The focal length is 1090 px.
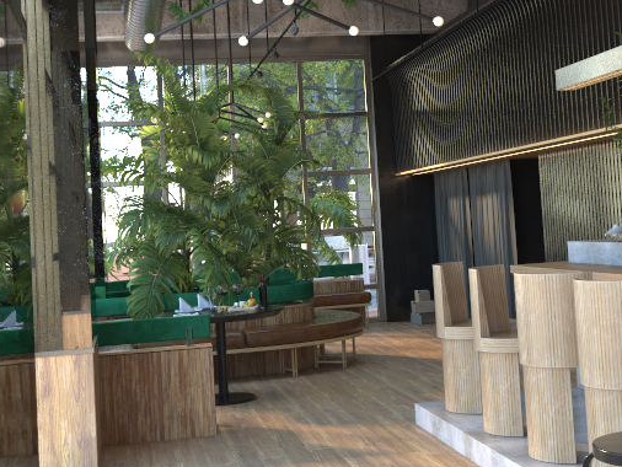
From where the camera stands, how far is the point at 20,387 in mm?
2459

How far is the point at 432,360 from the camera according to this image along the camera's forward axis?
36.0 ft

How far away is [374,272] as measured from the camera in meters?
15.5

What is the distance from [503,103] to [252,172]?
2.75m

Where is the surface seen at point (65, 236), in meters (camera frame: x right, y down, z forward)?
(-1.48, 0.01, 6.71)

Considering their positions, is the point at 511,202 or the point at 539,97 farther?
the point at 511,202

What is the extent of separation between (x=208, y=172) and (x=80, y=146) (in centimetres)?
458

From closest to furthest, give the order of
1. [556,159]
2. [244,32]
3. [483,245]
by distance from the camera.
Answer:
1. [556,159]
2. [483,245]
3. [244,32]

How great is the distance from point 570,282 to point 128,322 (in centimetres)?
345

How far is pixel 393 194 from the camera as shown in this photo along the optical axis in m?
15.3

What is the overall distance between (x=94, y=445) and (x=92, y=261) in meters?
1.31

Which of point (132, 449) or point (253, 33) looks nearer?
point (253, 33)

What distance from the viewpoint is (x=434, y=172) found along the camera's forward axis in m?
14.9

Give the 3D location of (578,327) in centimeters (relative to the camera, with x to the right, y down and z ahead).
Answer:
(123, 43, 501)

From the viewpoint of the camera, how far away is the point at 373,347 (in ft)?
40.9

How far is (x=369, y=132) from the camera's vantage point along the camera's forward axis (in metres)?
15.4

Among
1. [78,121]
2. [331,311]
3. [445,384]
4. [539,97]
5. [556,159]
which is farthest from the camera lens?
[331,311]

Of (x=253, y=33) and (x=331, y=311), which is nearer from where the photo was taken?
(x=253, y=33)

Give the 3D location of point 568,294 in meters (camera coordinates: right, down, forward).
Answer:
(1.32, 0.31, 5.55)

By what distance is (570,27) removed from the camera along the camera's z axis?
9.00 m

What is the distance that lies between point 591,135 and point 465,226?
196 inches

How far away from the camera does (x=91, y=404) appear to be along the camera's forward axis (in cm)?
674

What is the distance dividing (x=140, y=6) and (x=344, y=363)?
396 centimetres
